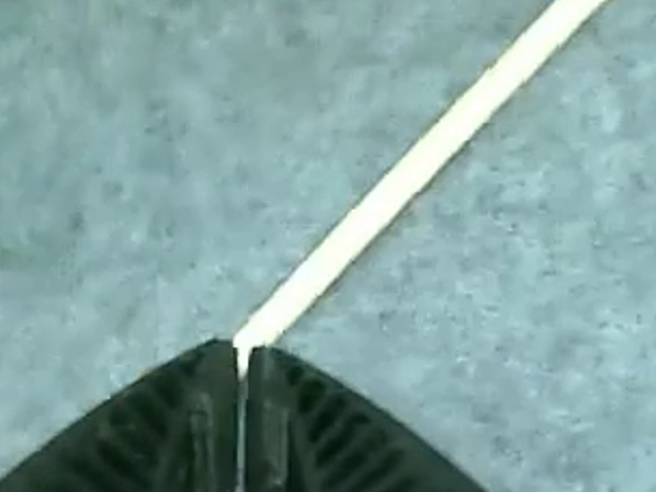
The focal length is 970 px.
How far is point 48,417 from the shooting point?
15.9cm

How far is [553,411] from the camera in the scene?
0.163m

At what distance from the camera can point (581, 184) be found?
15.3 centimetres

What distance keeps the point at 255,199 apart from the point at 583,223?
0.170 ft

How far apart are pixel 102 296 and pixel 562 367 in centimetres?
7.5

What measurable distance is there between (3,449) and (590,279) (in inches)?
3.89

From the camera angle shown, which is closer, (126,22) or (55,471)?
(55,471)

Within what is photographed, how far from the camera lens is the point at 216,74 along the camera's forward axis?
0.478ft

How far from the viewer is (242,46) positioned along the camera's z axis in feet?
0.475

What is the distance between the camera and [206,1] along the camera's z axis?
14.3 centimetres

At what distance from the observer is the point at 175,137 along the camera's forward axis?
0.148 metres

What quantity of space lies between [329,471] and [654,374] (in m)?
0.077

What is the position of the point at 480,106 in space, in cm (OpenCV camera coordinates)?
(2.3, -2.1, 14.9)

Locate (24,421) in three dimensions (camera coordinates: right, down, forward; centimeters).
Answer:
(-4.9, 2.8, 15.9)

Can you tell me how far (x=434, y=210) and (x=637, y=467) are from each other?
0.056 m

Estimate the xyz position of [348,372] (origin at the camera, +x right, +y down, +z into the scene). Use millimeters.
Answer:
(3, 20, 159)

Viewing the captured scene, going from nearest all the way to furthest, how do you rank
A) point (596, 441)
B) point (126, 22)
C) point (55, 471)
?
point (55, 471), point (126, 22), point (596, 441)

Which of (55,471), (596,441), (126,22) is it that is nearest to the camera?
(55,471)

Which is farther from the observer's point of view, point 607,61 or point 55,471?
point 607,61

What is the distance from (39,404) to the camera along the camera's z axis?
0.158 meters

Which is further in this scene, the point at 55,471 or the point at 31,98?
the point at 31,98

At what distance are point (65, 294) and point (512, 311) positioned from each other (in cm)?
7.1

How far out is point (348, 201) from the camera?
0.499 ft
